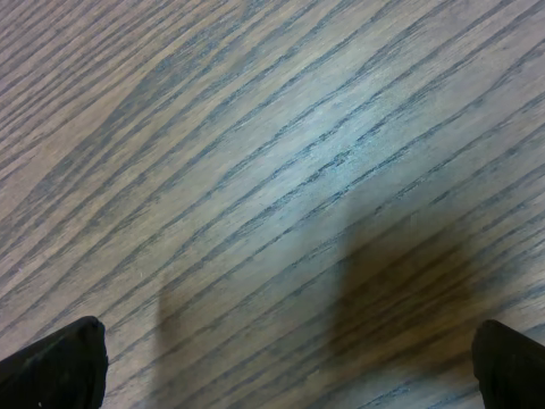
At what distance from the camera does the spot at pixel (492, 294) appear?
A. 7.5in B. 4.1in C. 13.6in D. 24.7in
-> B
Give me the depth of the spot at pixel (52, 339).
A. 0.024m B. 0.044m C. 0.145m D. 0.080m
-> D
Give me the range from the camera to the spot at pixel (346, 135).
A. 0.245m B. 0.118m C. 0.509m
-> B
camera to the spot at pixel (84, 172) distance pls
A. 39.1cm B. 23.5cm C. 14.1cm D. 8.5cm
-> C
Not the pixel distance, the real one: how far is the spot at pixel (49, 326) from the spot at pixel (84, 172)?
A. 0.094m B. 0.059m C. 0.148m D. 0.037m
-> B
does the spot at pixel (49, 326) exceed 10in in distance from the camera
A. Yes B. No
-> B
